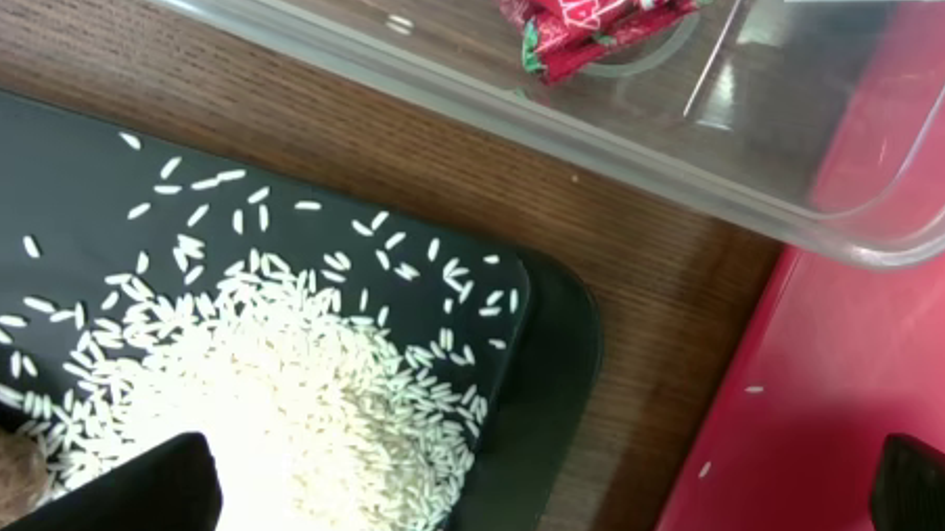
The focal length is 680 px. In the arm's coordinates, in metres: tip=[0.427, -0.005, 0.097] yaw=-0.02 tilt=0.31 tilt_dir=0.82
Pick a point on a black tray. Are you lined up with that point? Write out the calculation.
Black tray: pixel (32, 172)
Spot straight below the gripper: (472, 268)
Gap right in the picture ≈ -0.108 m
Gap up in the picture ≈ 0.031 m
Picture right, in the arm's axes = (cos(yaw), sin(yaw)) = (cos(-0.02), sin(-0.02)) = (1.000, -0.020)
Picture up, in the arm's axes = (-sin(yaw), cos(yaw)) = (0.020, 1.000)
Move = gap right · picture right + gap up · picture up = -0.108 · (1.000, -0.020) + 0.031 · (0.020, 1.000) = (-0.107, 0.033) m
Goal = tip + move = (0.427, -0.005) + (-0.107, 0.033) = (0.320, 0.028) m
Distance to move = √((-0.107)² + 0.033²) = 0.112 m
Lined up (within 0.02 m)? 0.112 ≥ 0.02, so no
